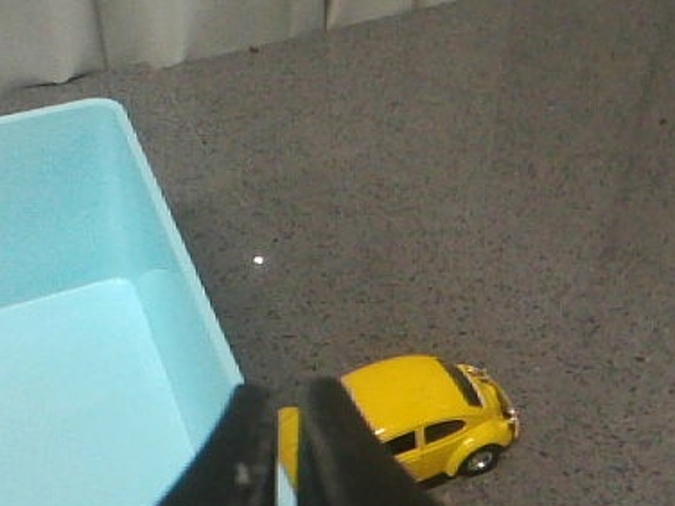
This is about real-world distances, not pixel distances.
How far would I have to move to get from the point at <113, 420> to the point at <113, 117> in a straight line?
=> 13.0 centimeters.
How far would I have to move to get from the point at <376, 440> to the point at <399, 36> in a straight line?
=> 58.1 centimeters.
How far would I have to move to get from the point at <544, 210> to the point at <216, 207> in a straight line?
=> 18.3 centimeters.
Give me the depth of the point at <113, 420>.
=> 37.5 centimeters.
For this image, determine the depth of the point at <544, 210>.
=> 49.7 centimeters.
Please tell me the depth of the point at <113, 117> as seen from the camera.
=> 37.4 centimeters.
